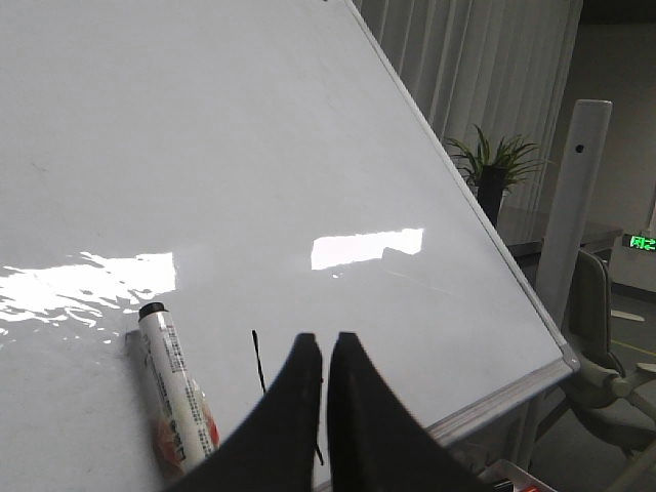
The range from the camera to the spot at column 337, row 300 is 381 mm.
Comparing the spot at column 352, row 165 with the spot at column 45, row 376, the nearer to the camera is the spot at column 45, row 376.
Judging by eye, the spot at column 35, row 301 is 249 mm from the camera.
